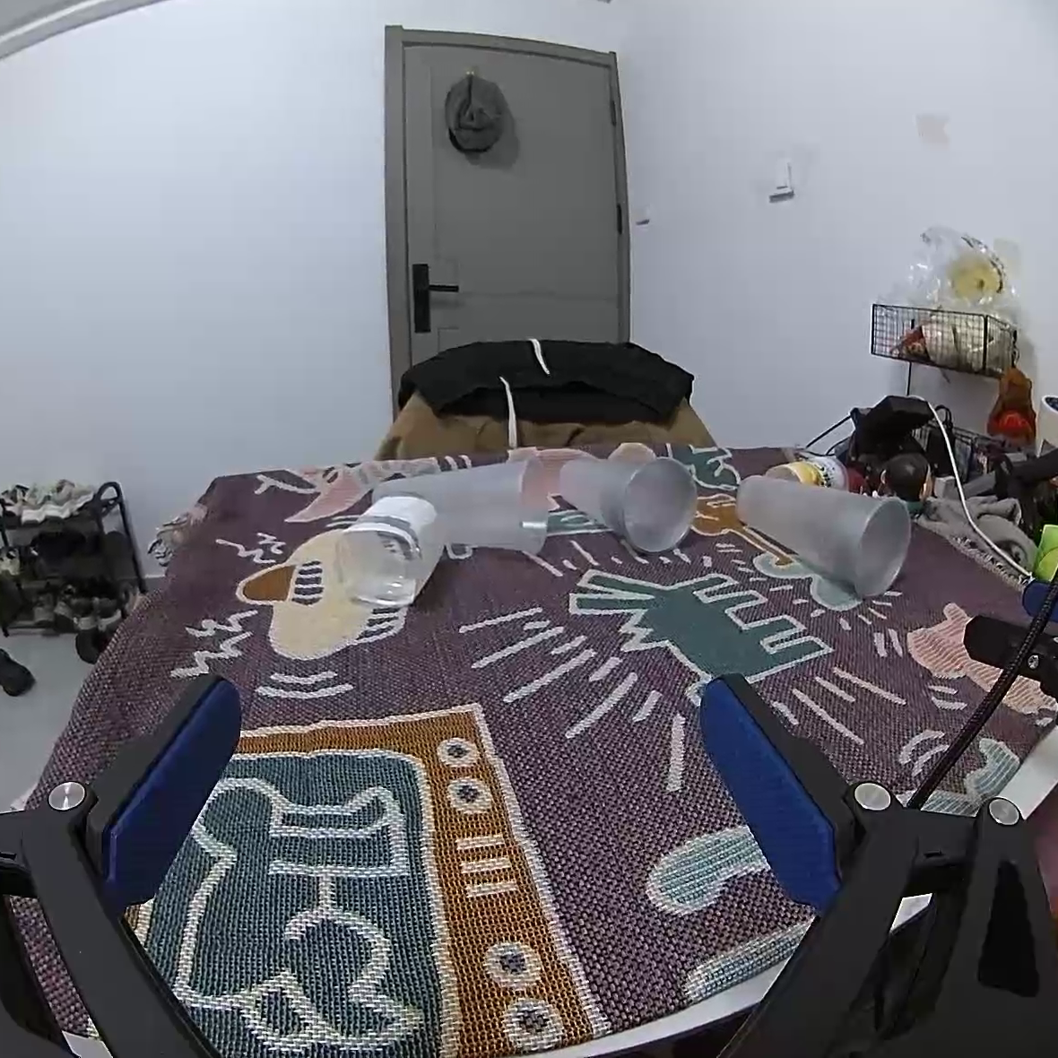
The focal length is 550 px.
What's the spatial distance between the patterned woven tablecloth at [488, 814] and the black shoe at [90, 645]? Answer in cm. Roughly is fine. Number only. 181
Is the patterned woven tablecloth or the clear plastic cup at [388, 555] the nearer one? patterned woven tablecloth
